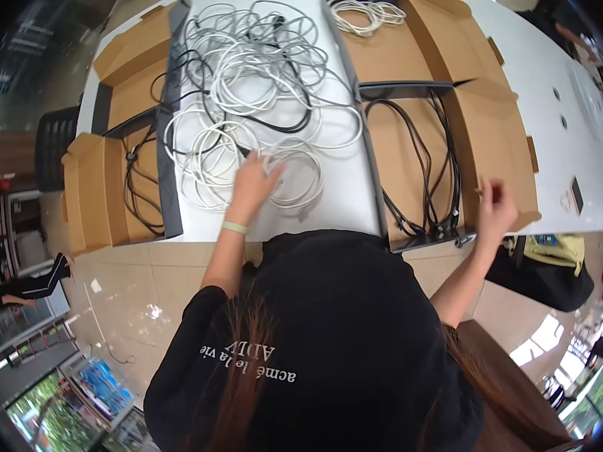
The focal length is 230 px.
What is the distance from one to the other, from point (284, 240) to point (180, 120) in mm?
429

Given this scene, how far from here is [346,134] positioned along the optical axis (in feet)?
1.591

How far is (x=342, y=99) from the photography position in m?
0.467

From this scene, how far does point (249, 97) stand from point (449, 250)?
1.204 meters

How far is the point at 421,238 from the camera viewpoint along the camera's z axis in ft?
1.592

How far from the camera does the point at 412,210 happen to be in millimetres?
491

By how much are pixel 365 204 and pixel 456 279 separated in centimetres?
25.6

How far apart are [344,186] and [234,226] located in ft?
0.822

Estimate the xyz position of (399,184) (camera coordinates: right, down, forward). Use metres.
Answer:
(0.222, -0.094, 0.485)

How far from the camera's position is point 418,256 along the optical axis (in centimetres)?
111.5

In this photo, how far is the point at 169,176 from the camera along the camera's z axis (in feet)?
1.719

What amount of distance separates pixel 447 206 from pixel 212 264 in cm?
52.1

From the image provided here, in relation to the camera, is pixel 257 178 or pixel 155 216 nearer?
pixel 257 178

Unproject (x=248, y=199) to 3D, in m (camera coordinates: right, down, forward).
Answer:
(-0.091, -0.046, 0.391)

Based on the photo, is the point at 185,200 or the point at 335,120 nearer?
the point at 335,120

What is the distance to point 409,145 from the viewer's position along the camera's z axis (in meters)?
0.461

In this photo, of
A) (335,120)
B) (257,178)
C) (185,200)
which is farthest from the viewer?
(185,200)

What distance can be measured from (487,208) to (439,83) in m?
0.318

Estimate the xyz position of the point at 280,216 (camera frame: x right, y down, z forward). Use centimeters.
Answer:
(-4.6, -2.2, 51.2)

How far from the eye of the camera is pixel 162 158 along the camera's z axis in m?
0.503

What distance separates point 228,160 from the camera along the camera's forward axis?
1.651ft

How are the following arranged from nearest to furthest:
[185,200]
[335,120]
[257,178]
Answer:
[257,178], [335,120], [185,200]
